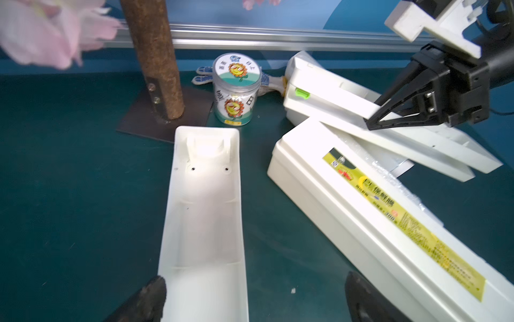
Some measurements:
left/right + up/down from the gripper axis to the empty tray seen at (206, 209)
left by 7.0 centimetres, down by 7.4 centimetres
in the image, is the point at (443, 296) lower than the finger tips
yes
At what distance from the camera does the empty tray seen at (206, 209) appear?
26.4 centimetres
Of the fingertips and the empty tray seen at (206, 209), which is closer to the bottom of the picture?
the fingertips
